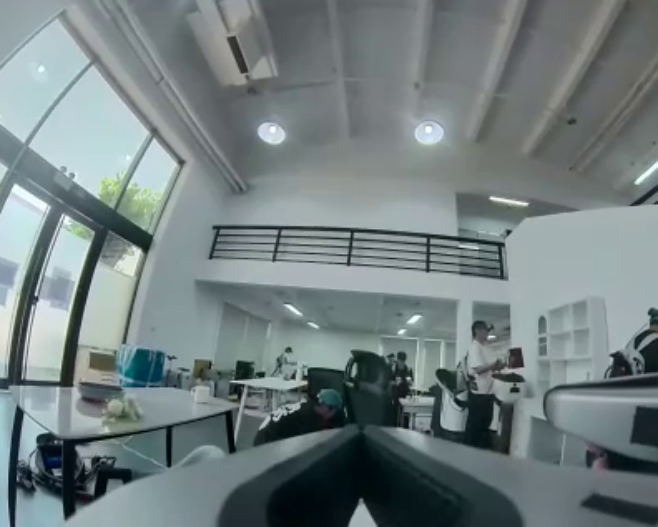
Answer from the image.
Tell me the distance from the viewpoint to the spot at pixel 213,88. 468.7 cm
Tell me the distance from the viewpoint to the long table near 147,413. 91.0 cm
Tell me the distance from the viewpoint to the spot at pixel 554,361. 214.7 cm
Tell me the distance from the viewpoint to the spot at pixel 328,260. 502.0 cm
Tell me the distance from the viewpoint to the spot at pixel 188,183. 479.3 cm
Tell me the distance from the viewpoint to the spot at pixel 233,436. 134.8 cm
